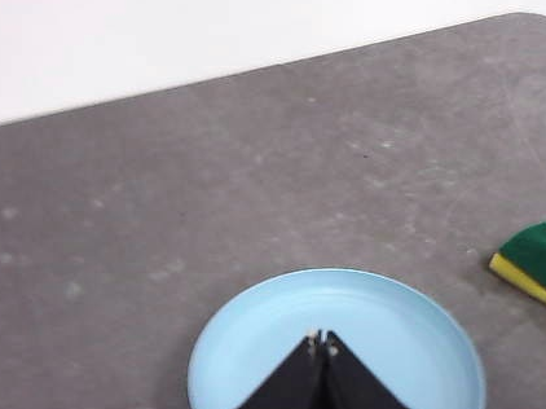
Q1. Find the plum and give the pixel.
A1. This photo doesn't show any plum.

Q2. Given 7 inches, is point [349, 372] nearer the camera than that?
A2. Yes

